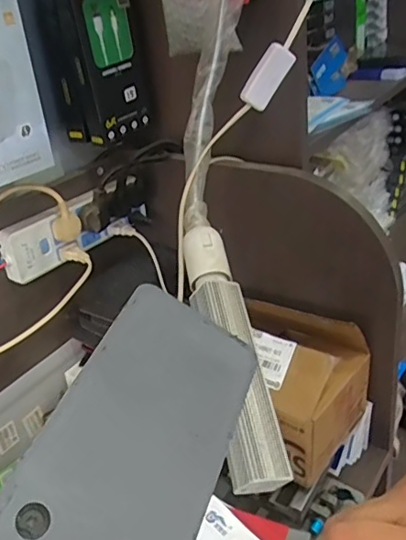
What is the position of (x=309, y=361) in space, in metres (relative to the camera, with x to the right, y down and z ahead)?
(0.122, 0.104, 0.614)

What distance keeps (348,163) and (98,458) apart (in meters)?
0.911

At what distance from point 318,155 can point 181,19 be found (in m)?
0.522

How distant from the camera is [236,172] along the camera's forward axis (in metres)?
0.660

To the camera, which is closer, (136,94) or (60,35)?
(60,35)

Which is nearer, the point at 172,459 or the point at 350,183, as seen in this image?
the point at 172,459

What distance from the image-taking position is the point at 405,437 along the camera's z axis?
1620 millimetres

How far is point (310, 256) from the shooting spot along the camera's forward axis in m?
0.670

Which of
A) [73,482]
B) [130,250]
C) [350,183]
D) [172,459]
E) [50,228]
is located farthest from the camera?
[350,183]

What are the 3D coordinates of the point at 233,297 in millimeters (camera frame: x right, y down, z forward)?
(25, 23, 437)

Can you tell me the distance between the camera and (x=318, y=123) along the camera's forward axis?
67.7 centimetres

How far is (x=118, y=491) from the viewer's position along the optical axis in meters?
0.212

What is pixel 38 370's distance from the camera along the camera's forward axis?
736mm

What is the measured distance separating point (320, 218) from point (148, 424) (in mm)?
442

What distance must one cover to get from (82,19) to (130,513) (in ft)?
1.810

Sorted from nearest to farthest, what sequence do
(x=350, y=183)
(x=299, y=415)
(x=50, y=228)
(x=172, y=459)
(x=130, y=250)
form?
(x=172, y=459) < (x=299, y=415) < (x=50, y=228) < (x=130, y=250) < (x=350, y=183)

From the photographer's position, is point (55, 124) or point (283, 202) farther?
point (55, 124)

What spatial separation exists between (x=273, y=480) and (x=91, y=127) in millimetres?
486

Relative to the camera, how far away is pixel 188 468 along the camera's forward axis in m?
0.229

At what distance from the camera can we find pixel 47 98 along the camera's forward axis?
2.232 feet

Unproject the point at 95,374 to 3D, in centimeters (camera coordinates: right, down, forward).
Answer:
(-4.7, 4.5, 23.4)

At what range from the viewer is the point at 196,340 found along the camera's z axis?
270mm

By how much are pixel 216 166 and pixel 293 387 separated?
28.8cm
